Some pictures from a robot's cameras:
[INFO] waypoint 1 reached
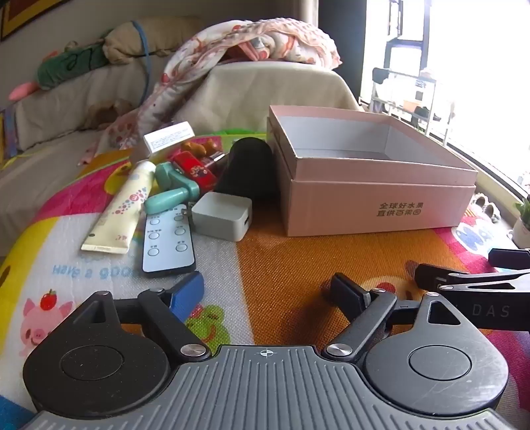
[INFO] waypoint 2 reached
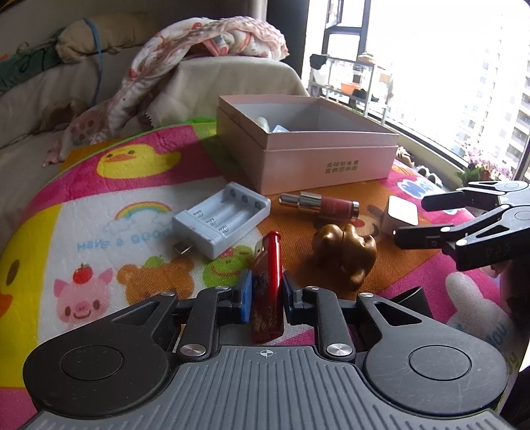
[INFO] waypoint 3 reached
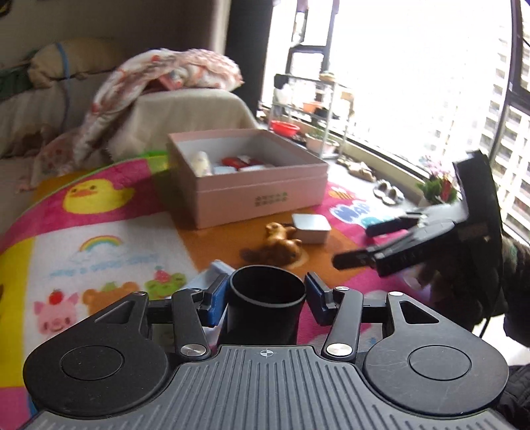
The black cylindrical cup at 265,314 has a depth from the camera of 114 millimetres.
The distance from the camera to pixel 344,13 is 1890 millimetres.
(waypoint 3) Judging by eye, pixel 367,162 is 2183 millimetres from the camera.
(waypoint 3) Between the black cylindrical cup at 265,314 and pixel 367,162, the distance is 2361 millimetres.
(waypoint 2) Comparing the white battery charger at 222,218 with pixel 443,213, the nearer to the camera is the white battery charger at 222,218.
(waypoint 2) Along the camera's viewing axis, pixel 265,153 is 226 millimetres out.
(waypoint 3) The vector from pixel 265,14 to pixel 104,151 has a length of 1005 millimetres.
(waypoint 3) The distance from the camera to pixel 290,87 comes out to 2533 millimetres.
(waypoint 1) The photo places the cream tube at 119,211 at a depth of 194 millimetres.
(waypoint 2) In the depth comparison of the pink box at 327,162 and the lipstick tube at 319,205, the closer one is the lipstick tube.
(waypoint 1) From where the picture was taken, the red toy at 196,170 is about 241 millimetres away.
